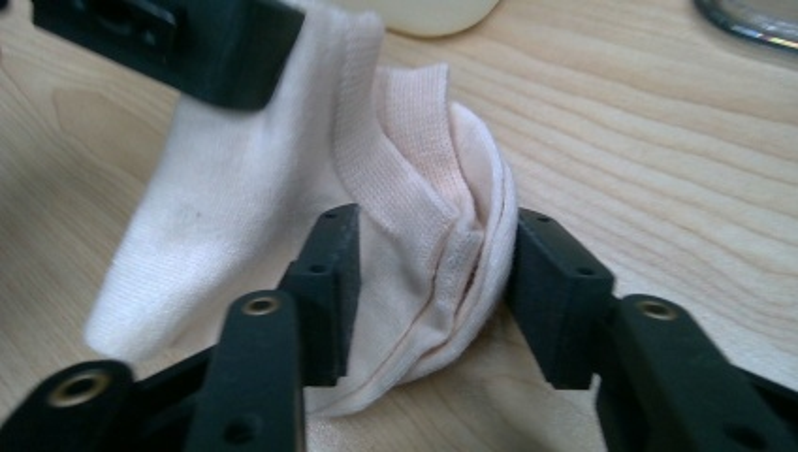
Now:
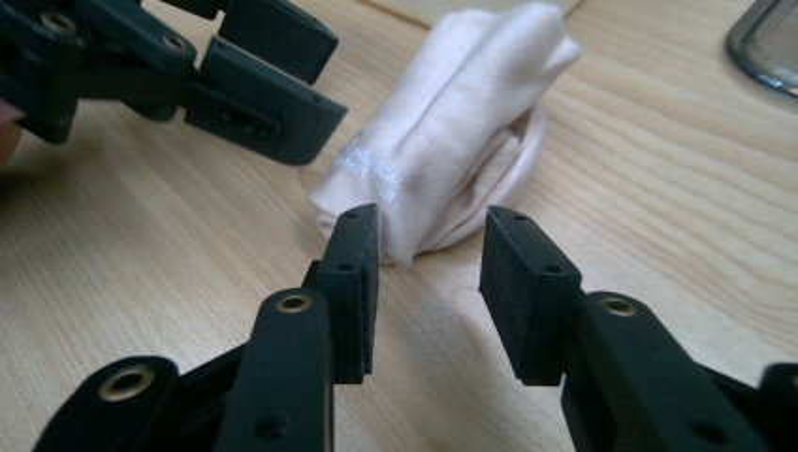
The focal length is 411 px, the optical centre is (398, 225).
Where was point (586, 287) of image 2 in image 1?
hidden
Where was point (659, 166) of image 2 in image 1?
[634, 149]
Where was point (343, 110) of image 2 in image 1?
moved
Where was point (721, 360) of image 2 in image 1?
hidden
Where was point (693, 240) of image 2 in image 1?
[682, 233]
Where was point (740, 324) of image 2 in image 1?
[749, 332]
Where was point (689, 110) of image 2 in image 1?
[661, 77]
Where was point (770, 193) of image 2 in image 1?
[764, 164]
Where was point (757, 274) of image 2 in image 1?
[761, 265]
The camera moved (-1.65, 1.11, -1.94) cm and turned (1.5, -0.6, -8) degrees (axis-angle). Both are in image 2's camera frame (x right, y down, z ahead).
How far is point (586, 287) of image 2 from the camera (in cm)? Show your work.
Match in image 1: hidden, so can't triangulate
Estimated depth: about 12.2 cm
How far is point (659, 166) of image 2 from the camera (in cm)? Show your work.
Match in image 1: (634, 149)
Lens distortion: small
Corrected for the turn = (634, 149) rotated by (-1.5, 0.6, 8) degrees = (646, 194)
Shift in y = 194 - 166 = 28 px
Pixels from centre = 194 - 225 = -31 px
Depth = (focal length * move down - pixels from centre * move ahead) / shift = (411 * 1.11 - (-31) * (-1.94)) / 28 = (456.21 - 60.14) / 28 = 396.07 / 28 = 14.1 cm
